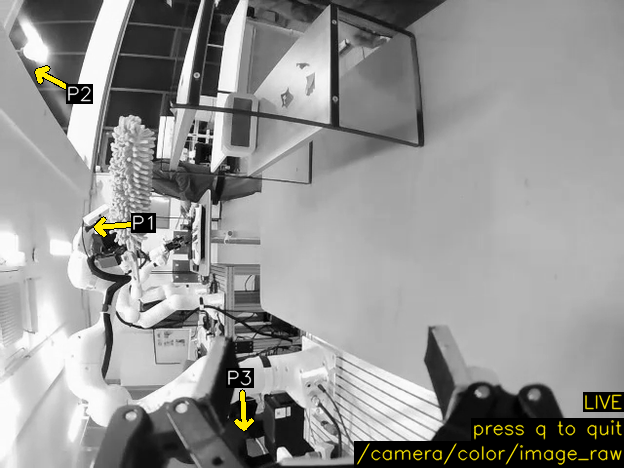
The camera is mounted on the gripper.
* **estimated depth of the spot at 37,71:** 3355 mm
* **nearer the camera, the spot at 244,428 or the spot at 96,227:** the spot at 96,227
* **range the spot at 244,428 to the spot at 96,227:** 2325 mm
